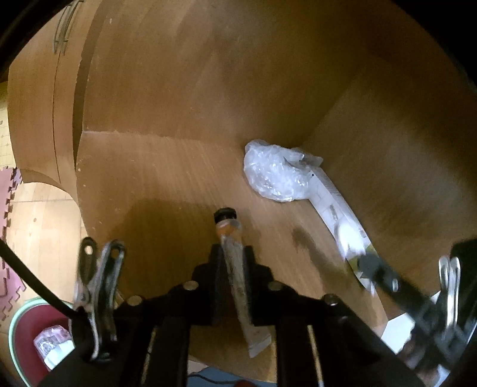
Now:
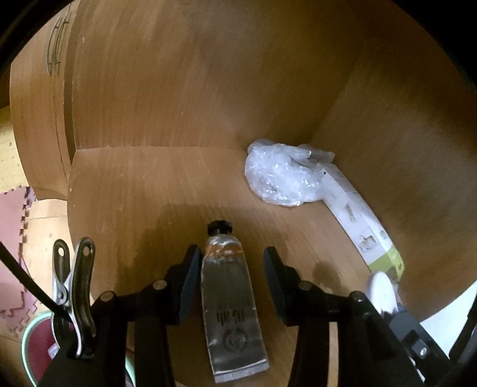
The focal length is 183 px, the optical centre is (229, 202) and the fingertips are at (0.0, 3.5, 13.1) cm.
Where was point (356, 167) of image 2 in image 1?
[342, 172]
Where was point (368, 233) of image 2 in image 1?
[349, 232]
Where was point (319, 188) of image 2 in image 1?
[307, 188]
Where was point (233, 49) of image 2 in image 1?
[246, 55]
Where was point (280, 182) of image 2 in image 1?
[276, 179]
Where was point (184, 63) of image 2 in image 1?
[201, 61]
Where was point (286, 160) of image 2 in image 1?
[281, 160]
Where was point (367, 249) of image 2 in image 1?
[348, 247]
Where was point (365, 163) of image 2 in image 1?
[350, 170]
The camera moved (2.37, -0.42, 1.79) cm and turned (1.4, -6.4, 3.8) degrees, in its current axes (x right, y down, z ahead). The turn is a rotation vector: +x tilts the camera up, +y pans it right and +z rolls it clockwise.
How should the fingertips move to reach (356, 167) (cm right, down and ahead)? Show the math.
Same point in image 1: (342, 172)
Lens distortion: too large to triangulate
Estimated depth ≈ 24.6 cm
Right of the camera ≈ 21.0 cm
Down from the camera ≈ -5.9 cm
From the fingertips = (right, down, depth) - fingertips = (21.0, -5.9, 24.6) - (0.0, 3.5, 13.1) = (21.0, -9.4, 11.5) cm
Is that point where the fingertips would close? no
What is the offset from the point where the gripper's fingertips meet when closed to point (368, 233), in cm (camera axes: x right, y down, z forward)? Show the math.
Same point in image 1: (349, 232)
Lens distortion: too large to triangulate
Estimated depth ≈ 18.8 cm
Right of the camera ≈ 18.5 cm
Down from the camera ≈ 4.1 cm
From the fingertips = (right, down, depth) - fingertips = (18.5, 4.1, 18.8) - (0.0, 3.5, 13.1) = (18.5, 0.6, 5.7) cm
Is that point where the fingertips would close? no
